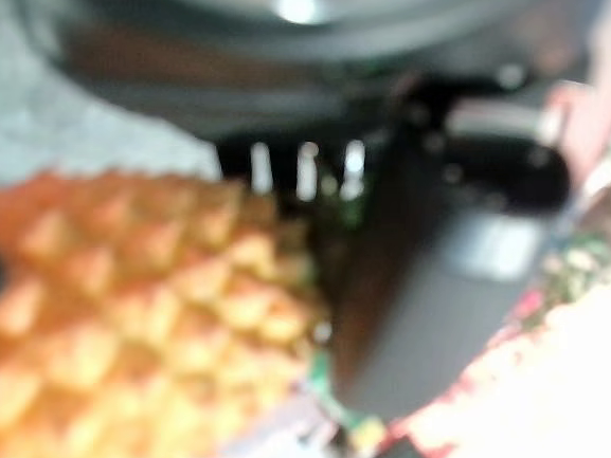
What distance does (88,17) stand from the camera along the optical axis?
0.046 meters

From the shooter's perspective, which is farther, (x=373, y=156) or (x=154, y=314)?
(x=373, y=156)

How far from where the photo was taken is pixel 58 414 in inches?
2.60

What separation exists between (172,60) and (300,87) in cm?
2.0

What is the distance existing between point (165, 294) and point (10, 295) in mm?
31

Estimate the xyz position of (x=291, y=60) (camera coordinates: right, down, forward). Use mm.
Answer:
(-2, -25, 49)

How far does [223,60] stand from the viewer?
1.99 inches

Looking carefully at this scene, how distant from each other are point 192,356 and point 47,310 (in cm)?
3.3

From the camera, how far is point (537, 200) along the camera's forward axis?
43 millimetres

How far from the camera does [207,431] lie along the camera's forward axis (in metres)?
0.087

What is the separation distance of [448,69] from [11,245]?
99 mm

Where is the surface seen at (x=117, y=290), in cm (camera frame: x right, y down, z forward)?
(-4.5, 1.5, 7.7)

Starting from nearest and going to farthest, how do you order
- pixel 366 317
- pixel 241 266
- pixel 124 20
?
1. pixel 124 20
2. pixel 366 317
3. pixel 241 266

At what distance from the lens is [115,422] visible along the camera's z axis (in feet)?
0.236

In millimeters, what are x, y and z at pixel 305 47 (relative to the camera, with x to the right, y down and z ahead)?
(0, -26, 48)

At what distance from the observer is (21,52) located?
375 mm

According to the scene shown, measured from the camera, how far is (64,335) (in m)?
0.070

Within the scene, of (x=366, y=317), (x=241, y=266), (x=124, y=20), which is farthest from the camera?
(x=241, y=266)

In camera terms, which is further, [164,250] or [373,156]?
[373,156]

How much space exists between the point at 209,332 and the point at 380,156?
0.061m

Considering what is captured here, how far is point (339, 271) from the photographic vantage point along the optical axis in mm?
76

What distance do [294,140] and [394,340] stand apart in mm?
51

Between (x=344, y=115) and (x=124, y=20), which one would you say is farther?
(x=344, y=115)
